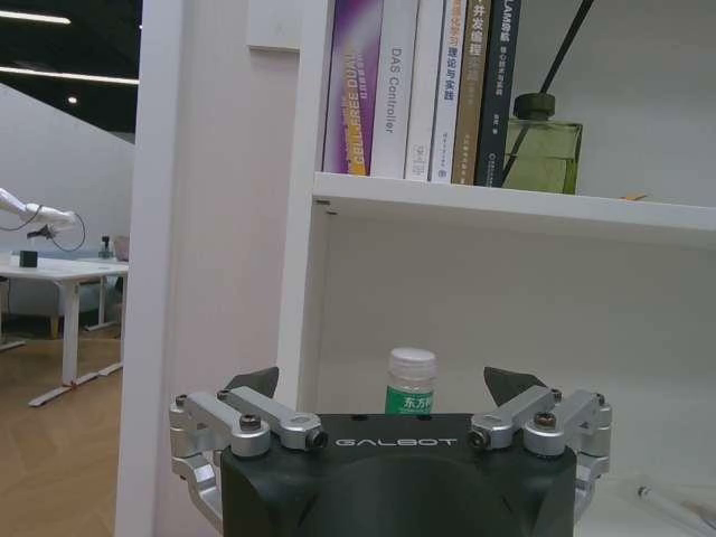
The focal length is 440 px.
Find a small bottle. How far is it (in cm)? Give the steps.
Pixel: (414, 366)
Edge pixels: (388, 379), (433, 384)
Apparent span = sqrt((433 - 388)^2 + (384 - 379)^2) = 45 px
Actual span: about 3.7 cm
Depth = focal length * actual span / apparent span = 440 * 3.7 / 45 = 36.2 cm
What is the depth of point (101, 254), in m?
3.878
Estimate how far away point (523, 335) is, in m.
0.587
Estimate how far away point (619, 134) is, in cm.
57.4
